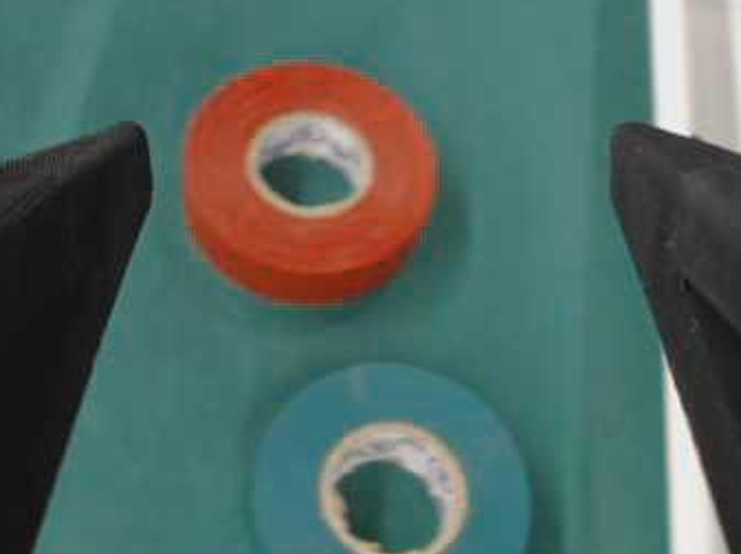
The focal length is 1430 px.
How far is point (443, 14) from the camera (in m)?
0.462
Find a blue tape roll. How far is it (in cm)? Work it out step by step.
Pixel: (410, 416)
Edges: (255, 468), (521, 464)
Size in pixels = sqrt((521 - 255)^2 + (468 - 464)^2) = 266 px
Actual size: about 6.7 cm
Depth = focal length * actual size / size in pixels = 1430 * 6.7 / 266 = 36.0 cm
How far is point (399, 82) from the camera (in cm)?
44.3
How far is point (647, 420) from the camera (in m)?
0.392
